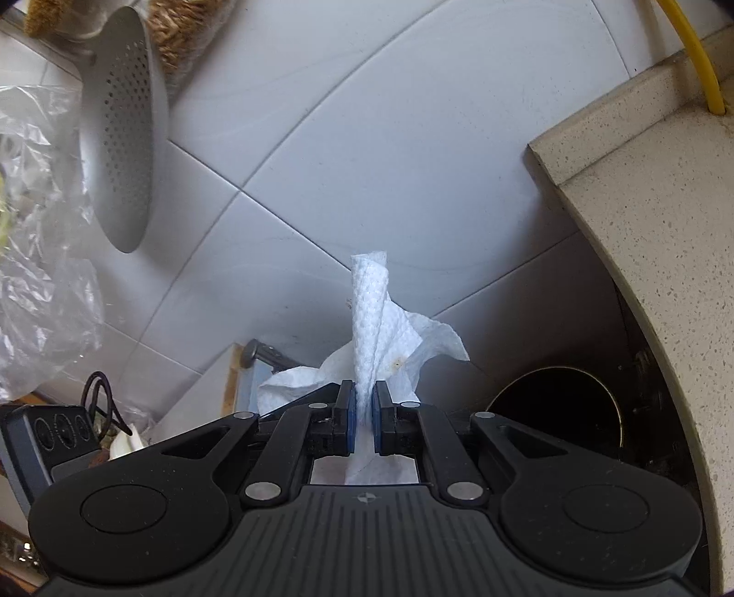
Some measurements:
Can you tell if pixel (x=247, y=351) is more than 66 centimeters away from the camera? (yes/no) no
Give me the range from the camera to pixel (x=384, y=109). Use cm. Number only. 21.8
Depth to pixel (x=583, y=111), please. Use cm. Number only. 19.8
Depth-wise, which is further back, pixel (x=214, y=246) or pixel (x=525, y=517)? pixel (x=214, y=246)
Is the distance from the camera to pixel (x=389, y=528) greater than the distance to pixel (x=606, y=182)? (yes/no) no
